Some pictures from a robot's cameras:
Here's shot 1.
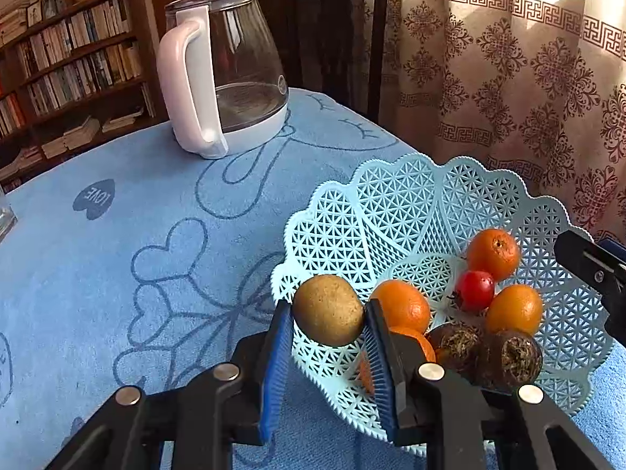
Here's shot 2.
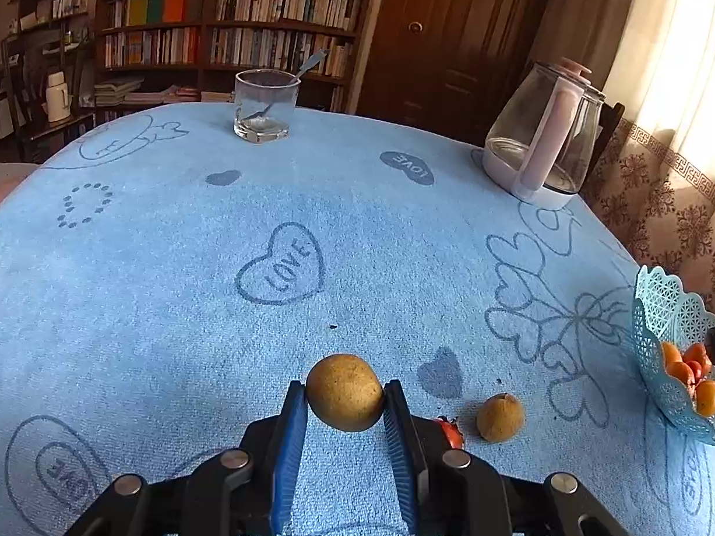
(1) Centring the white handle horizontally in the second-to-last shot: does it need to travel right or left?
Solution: right
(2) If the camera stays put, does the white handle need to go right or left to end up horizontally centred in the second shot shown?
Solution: left
